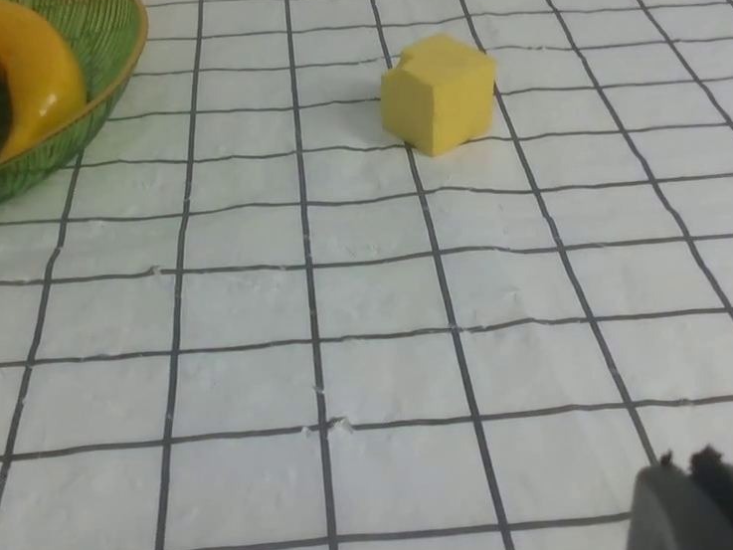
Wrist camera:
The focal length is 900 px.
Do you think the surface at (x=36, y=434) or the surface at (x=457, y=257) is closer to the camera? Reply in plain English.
The closer one is the surface at (x=36, y=434).
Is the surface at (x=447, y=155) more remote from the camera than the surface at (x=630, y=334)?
Yep.
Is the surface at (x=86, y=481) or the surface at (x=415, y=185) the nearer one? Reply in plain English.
Closer: the surface at (x=86, y=481)
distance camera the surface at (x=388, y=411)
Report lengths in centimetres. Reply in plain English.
Somewhere near 29.1 centimeters.
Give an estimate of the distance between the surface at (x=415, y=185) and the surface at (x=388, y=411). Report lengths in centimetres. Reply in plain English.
Straight line: 12.6 centimeters.
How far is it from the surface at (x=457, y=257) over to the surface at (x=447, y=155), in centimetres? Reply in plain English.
It's about 7.0 centimeters.
